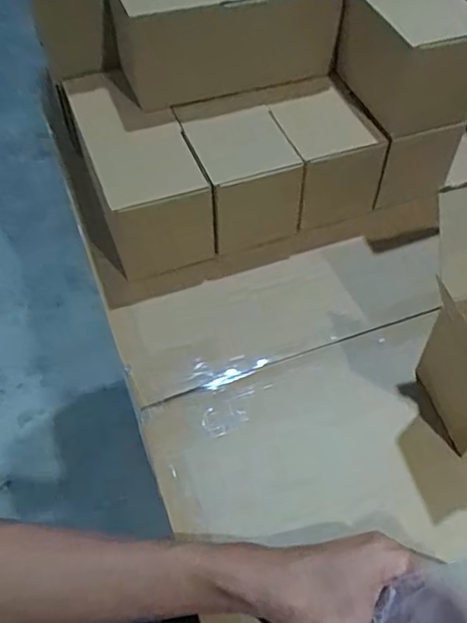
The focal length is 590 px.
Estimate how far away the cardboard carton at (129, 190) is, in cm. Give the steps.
Endpoints: (109, 74), (175, 269)
True span: about 21.5 cm
Span in the image = sqrt((175 - 109)^2 + (269 - 74)^2) = 206 px
Distance from the camera = focal length * true span / span in the image = 590 * 21.5 / 206 = 61.6 cm
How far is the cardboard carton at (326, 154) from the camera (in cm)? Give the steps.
Endpoints: (313, 79), (352, 218)
True span: about 15.6 cm
Span in the image = sqrt((352 - 313)^2 + (218 - 79)^2) = 144 px
Distance from the camera = focal length * true span / span in the image = 590 * 15.6 / 144 = 63.9 cm
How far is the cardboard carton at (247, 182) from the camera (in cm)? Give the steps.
Endpoints: (226, 97), (271, 242)
True span: about 15.8 cm
Span in the image = sqrt((271 - 226)^2 + (242 - 97)^2) = 152 px
Distance from the camera = focal length * true span / span in the image = 590 * 15.8 / 152 = 61.3 cm
